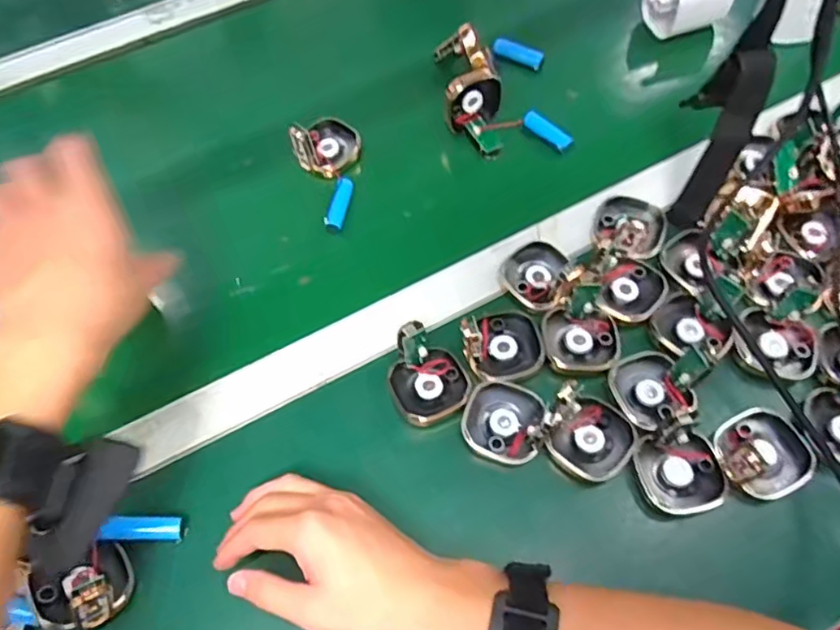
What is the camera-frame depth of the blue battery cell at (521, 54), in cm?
57.6
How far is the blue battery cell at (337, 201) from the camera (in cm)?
49.8
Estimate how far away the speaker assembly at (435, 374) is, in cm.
41.0
